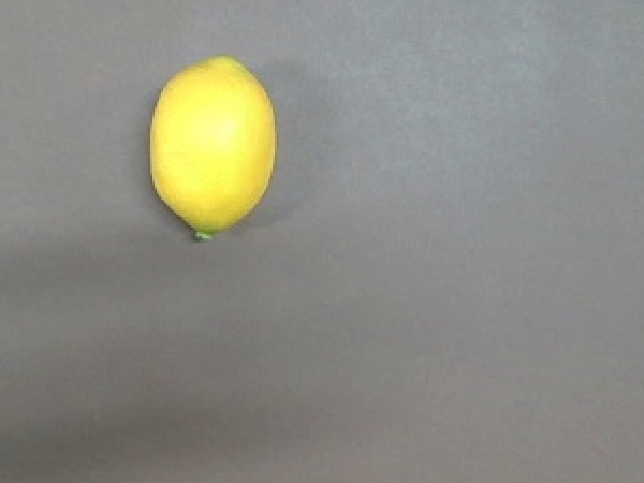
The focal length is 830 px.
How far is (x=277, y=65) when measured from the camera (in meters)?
0.467

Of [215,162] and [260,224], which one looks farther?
[260,224]

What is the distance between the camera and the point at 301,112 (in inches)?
18.50

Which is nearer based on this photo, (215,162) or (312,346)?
(215,162)

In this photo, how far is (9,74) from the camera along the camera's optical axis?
1.498ft

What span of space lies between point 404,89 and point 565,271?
139 millimetres

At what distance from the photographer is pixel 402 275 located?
18.95 inches

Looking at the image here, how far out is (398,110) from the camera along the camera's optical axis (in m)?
0.473

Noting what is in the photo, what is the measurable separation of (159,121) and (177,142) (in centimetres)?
1.6

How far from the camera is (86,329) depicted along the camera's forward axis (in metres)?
0.470

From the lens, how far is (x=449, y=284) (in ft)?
1.587

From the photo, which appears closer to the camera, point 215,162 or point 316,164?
point 215,162

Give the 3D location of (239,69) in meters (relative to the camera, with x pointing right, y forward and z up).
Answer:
(-0.041, 0.423, 0.083)

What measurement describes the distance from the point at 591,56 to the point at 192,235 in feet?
0.790

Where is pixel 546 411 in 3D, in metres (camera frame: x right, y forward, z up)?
(0.134, 0.494, -0.102)

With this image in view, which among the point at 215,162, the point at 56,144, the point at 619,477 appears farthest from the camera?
the point at 619,477

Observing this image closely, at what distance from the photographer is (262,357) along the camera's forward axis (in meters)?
0.479

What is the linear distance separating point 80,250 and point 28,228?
3.1cm

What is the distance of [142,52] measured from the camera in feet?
1.513

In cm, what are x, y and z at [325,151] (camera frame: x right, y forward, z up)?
(0.1, 47.3, 4.9)

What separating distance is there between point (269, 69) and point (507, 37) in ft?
0.429

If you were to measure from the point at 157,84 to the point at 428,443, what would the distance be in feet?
0.845

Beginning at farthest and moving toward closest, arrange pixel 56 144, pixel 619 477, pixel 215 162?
pixel 619 477 → pixel 56 144 → pixel 215 162
